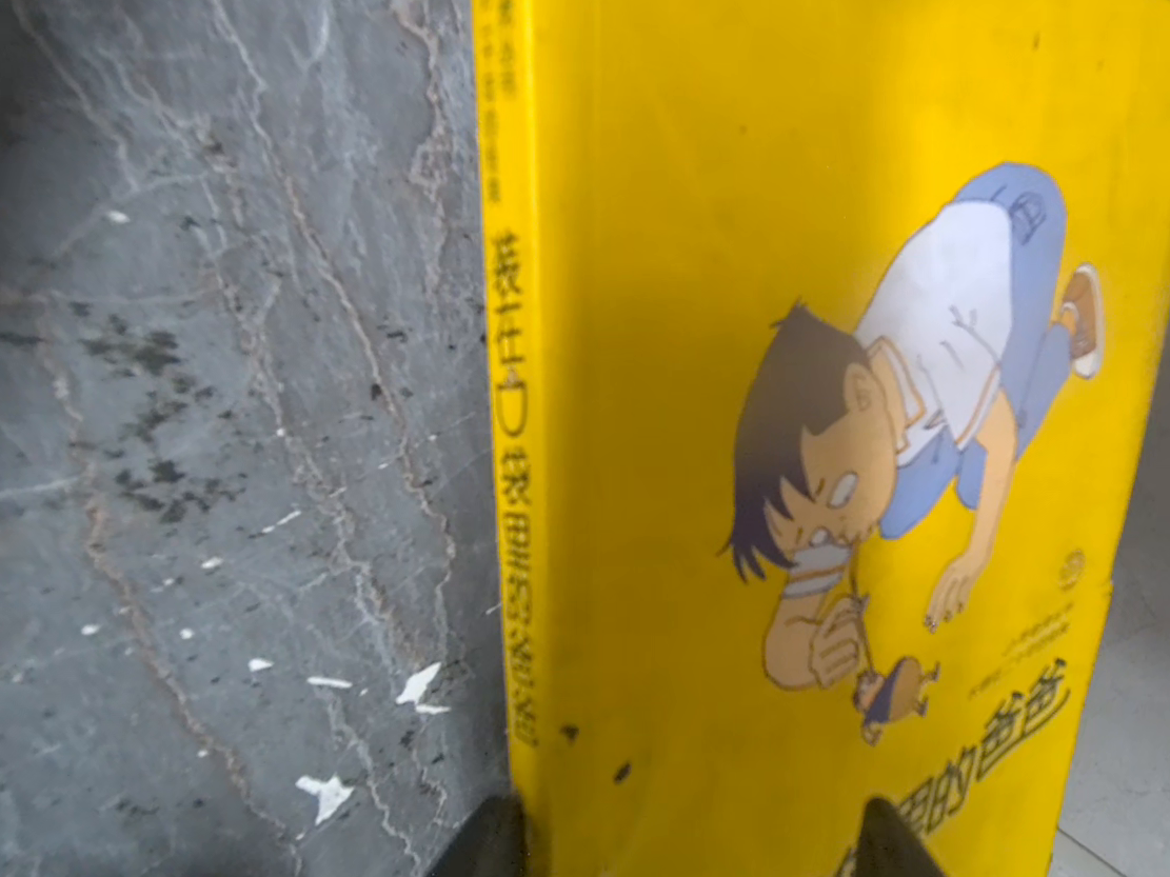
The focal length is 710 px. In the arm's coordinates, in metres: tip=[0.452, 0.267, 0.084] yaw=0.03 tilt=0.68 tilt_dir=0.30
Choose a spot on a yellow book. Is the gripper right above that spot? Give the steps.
Yellow book: pixel (844, 97)
Where the gripper would land: (668, 816)
Offset right in the picture ≈ 0.030 m
Offset up in the picture ≈ 0.087 m
Picture right, in the arm's axes = (cos(yaw), sin(yaw)) = (cos(0.03), sin(0.03)) = (1.000, 0.030)
Picture up, in the arm's axes = (-sin(yaw), cos(yaw)) = (-0.030, 1.000)
Move = offset right * picture right + offset up * picture up = 0.030 * (1.000, 0.030) + 0.087 * (-0.030, 1.000) = (0.027, 0.088) m
New position = tip + move = (0.452, 0.267) + (0.027, 0.088) = (0.479, 0.355) m
Length of the move = sqrt(0.027^2 + 0.088^2) = 0.092 m
Lined up (within 0.02 m)? 0.092 >= 0.02, so no
